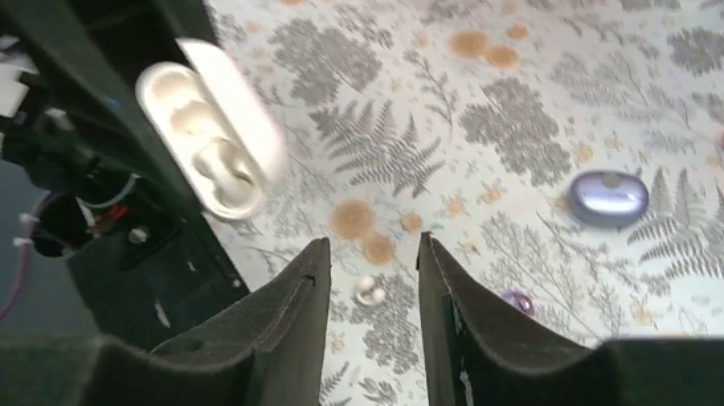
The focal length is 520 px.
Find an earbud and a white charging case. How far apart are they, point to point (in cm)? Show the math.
Earbud: at (368, 292), depth ~ 45.4 cm
White charging case: at (207, 111), depth ~ 19.7 cm
Gap across the image ~ 13.5 cm
Depth gap = 45.4 - 19.7 = 25.7 cm
Straight-line distance = sqrt(gap across the image**2 + depth gap**2) = sqrt(13.5**2 + 25.7**2) = 29.0 cm
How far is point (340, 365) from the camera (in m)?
0.430
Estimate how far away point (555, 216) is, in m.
0.461
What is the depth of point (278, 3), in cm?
65.7
